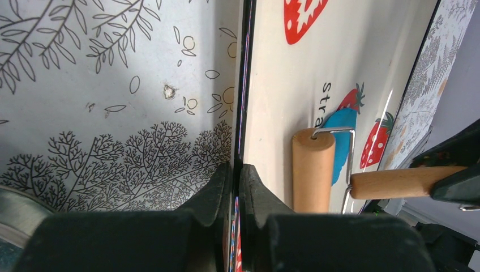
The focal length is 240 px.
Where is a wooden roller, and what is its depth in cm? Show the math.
Pixel: (312, 150)
Edges: (292, 170), (332, 170)
Size in the image = 332 − 292 = 40 px
True size ≈ 3.0 cm
Distance from the camera = focal length × true size ÷ size in the image = 240 × 3.0 ÷ 40 = 18.0 cm
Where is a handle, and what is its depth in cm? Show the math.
Pixel: (408, 182)
Edges: (407, 169), (409, 197)
Size in the image = √((409 − 407)² + (197 − 169)²) = 28 px
True size ≈ 2.3 cm
Distance from the camera = focal length × true size ÷ size in the image = 240 × 2.3 ÷ 28 = 19.7 cm
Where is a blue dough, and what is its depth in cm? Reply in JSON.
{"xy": [342, 118], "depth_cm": 23.2}
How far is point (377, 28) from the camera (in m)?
0.217
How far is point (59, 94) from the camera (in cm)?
8.5
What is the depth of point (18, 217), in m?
0.080
